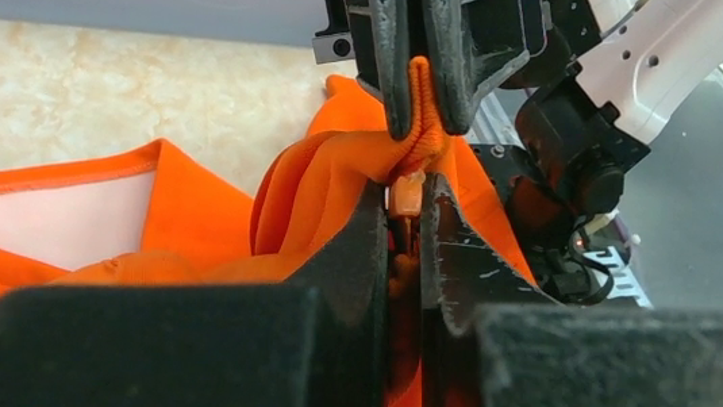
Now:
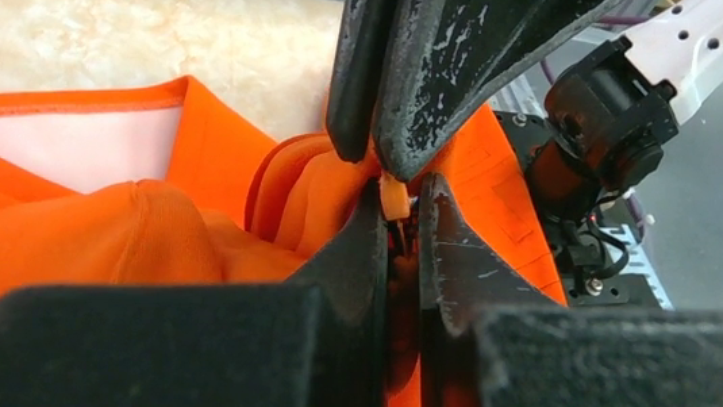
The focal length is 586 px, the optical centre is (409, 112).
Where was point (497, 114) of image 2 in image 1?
[475, 147]
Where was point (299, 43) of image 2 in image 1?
[273, 95]
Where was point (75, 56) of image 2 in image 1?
[48, 130]
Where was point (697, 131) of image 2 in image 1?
[679, 144]
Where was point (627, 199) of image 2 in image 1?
[612, 220]
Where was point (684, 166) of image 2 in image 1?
[669, 181]
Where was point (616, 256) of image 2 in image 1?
[602, 280]
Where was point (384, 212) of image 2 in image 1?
on the gripper
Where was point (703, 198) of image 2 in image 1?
[688, 211]
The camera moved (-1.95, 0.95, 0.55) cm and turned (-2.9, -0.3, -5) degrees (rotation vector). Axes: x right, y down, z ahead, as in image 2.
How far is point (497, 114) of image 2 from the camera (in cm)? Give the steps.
Same point in image 1: (475, 147)
Lens distortion: small
With the camera's turn undone = (475, 147) rotated by (2.9, 0.3, 5) degrees = (476, 123)
Parallax in x = 476 - 497 = -21 px
Pixels from centre = 476 - 409 = 67 px
Depth = (focal length * move right - pixels from centre * move ahead) / parallax = (586 * (-1.95) - 67 * 0.55) / (-21) = (-1142.7 - 36.85) / (-21) = -1179.55 / (-21) = 56.2 cm
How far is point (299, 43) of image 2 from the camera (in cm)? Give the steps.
Same point in image 1: (273, 95)
Lens distortion: small
With the camera's turn undone = (273, 95) rotated by (2.9, 0.3, 5) degrees = (279, 54)
Parallax in x = 279 - 299 = -20 px
Pixels from centre = 279 - 409 = -130 px
Depth = (focal length * move right - pixels from centre * move ahead) / parallax = (586 * (-1.95) - (-130) * 0.55) / (-20) = (-1142.7 - (-71.5)) / (-20) = -1071.2 / (-20) = 53.6 cm
